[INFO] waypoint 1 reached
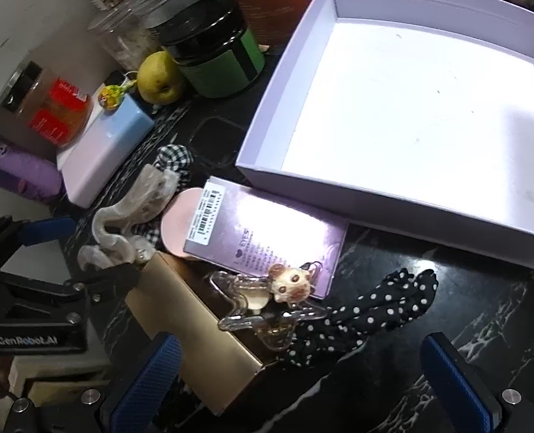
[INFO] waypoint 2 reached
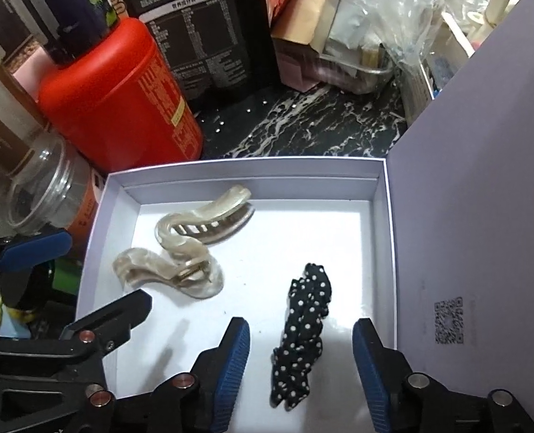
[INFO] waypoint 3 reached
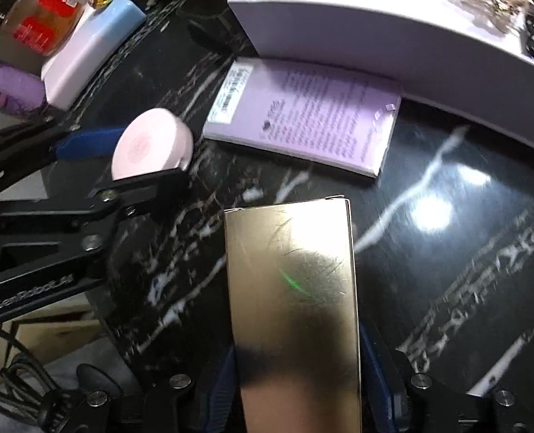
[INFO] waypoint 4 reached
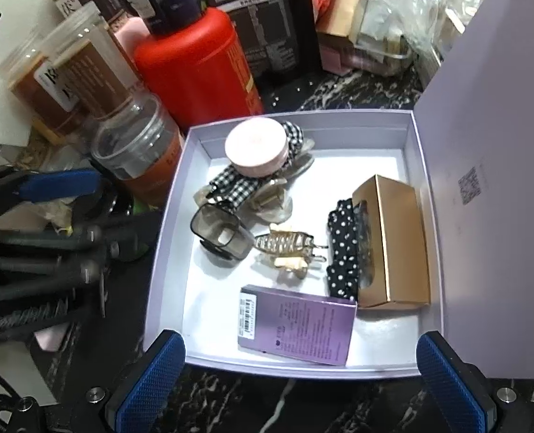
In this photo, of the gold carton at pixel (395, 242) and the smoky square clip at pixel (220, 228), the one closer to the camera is the gold carton.
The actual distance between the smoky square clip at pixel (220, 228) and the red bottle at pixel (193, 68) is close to 150mm.
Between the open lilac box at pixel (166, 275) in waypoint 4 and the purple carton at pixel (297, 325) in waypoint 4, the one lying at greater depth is the open lilac box.
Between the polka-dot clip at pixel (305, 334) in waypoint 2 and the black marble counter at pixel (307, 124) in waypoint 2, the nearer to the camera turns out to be the polka-dot clip.
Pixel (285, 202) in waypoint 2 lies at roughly 230mm from the camera.
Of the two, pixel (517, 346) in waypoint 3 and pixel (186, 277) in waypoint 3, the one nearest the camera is pixel (517, 346) in waypoint 3.
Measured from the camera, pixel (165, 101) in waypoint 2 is 198mm away.
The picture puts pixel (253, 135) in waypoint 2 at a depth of 271mm.
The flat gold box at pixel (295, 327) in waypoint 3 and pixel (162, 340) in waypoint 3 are 103mm apart.
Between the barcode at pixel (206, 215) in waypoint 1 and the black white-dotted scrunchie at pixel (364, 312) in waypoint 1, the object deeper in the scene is the barcode.
